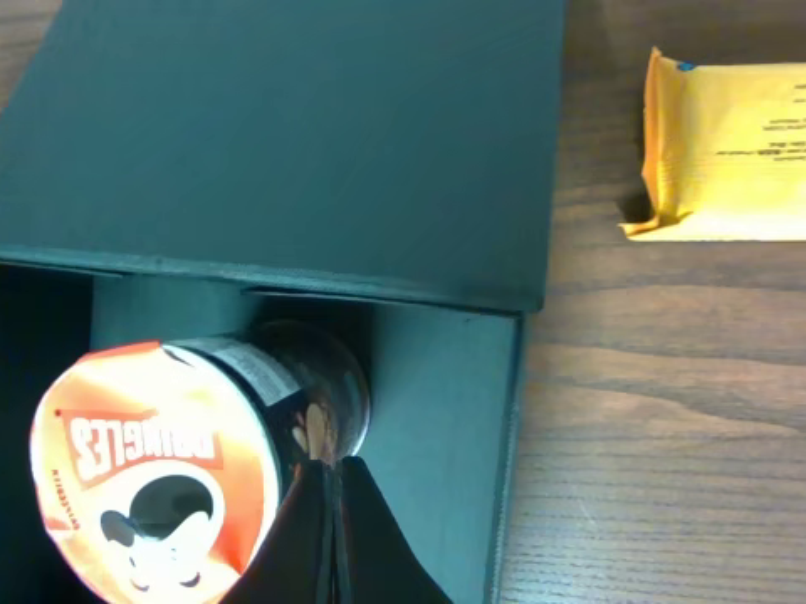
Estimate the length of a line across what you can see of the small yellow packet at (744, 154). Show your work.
Physical size: about 5.1 cm
Edges: (744, 239), (746, 67)
Size in the image = sqrt((746 - 744)^2 + (239 - 67)^2) = 172 px
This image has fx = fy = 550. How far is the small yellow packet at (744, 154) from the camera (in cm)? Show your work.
Depth = focal length * physical size / size in the image = 550 * 5.1 / 172 = 16.3 cm
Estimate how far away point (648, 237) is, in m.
0.185
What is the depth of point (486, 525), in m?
0.208
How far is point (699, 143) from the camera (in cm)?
16.5
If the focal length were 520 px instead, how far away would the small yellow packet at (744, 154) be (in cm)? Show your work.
Depth = focal length * physical size / size in the image = 520 * 5.1 / 172 = 15.4 cm
